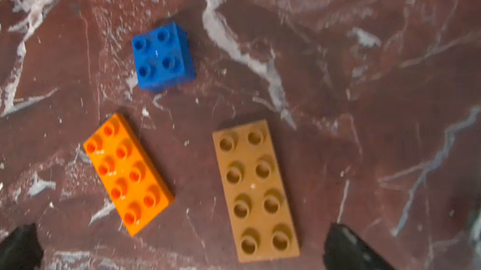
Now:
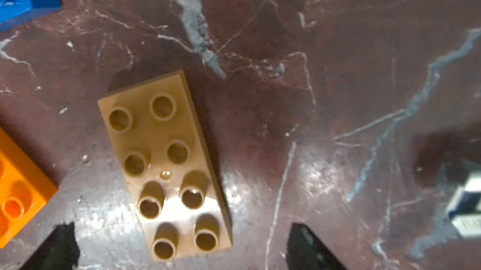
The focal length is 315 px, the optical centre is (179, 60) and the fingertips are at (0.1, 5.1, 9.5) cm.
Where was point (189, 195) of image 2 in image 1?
[269, 203]
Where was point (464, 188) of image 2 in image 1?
out of view
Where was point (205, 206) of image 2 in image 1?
[281, 214]
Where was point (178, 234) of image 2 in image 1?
[260, 236]
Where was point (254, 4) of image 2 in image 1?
[315, 83]
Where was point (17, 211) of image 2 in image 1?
[151, 203]
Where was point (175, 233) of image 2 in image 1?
[257, 235]
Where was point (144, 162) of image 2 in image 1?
[239, 176]
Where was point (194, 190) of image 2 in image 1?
[273, 199]
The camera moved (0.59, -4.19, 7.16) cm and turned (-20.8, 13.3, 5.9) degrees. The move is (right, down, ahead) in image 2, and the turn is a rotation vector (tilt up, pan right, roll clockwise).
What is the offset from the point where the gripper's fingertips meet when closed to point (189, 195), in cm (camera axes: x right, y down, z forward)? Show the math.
Match in image 1: (269, 203)
Lens distortion: small
Corrected for the turn = (269, 203) rotated by (20.8, -13.3, -5.9) degrees = (196, 72)
Shift in y = 72 - 195 = -123 px
Pixels from centre = 72 - 60 = 12 px
Depth = (focal length * move down - pixels from centre * move ahead) / shift = (315 * (-4.19) - 12 * 7.16) / (-123) = (-1319.85 - 85.92) / (-123) = -1405.77 / (-123) = 11.4 cm
Right of the camera ≈ 0.4 cm
Down from the camera ≈ 4.6 cm
Offset = (right, down, depth) - fingertips = (0.4, 4.6, 11.4) - (0.1, 5.1, 9.5) = (0.3, -0.5, 1.9) cm
If I closed now, would that point be between the fingertips? no
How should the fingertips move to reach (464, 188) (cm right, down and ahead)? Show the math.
Match in image 1: out of view, so can't triangulate
Depth by eye ≈ 9.7 cm
Right of the camera ≈ 8.8 cm
Down from the camera ≈ 3.7 cm
Offset = (right, down, depth) - fingertips = (8.8, 3.7, 9.7) - (0.1, 5.1, 9.5) = (8.7, -1.4, 0.2) cm
If I closed now, would that point be between the fingertips? no
